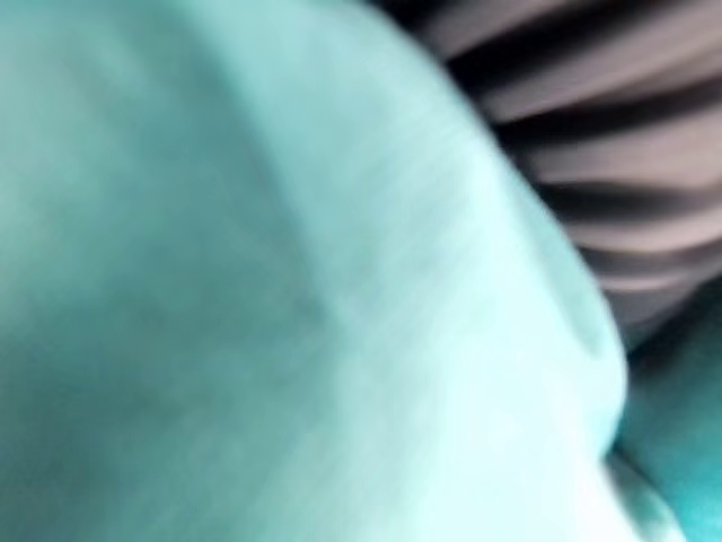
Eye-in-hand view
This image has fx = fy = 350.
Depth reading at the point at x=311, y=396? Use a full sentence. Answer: Measured from the camera, the point at x=311, y=396 is 3.4cm away.
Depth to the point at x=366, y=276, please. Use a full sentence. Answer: The image puts the point at x=366, y=276 at a depth of 3.9cm.
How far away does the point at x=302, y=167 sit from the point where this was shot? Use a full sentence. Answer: Relative to the camera, the point at x=302, y=167 sits at a depth of 3.8cm.
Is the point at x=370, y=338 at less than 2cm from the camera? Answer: no
